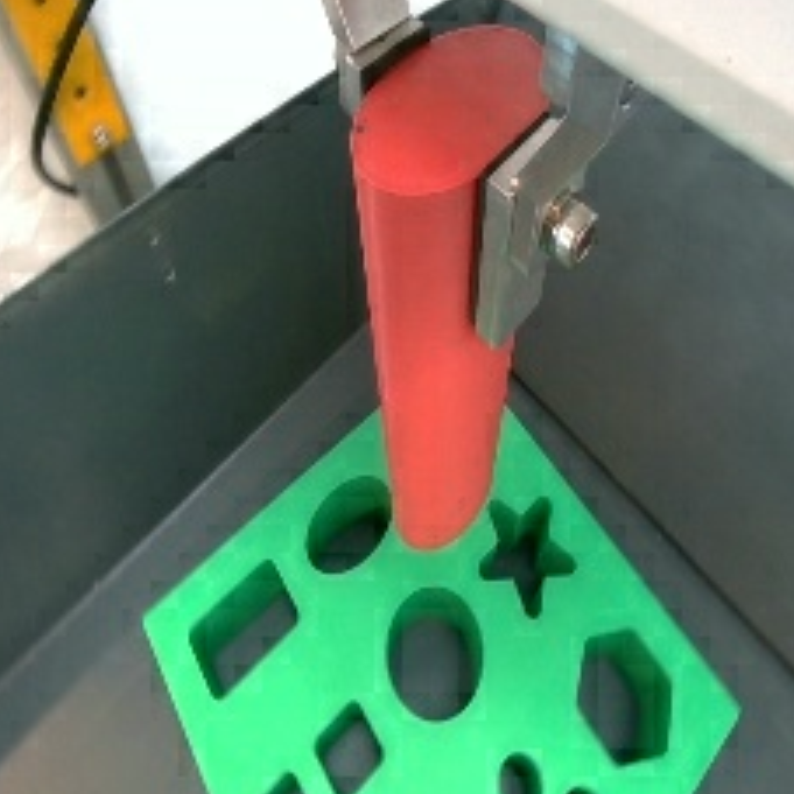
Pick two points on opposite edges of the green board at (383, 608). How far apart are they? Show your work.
Real span ≈ 28.5 cm
Edge pixels: (152, 608), (662, 608)
Span in the image = 662 − 152 = 510 px
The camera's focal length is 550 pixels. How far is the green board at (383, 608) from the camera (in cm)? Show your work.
Depth = focal length × real span ÷ span in the image = 550 × 28.5 ÷ 510 = 30.7 cm
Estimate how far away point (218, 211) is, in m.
0.33
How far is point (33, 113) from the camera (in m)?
0.31
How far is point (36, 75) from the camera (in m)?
0.28
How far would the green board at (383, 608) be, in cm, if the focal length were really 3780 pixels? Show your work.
Depth = focal length × real span ÷ span in the image = 3780 × 28.5 ÷ 510 = 211.2 cm
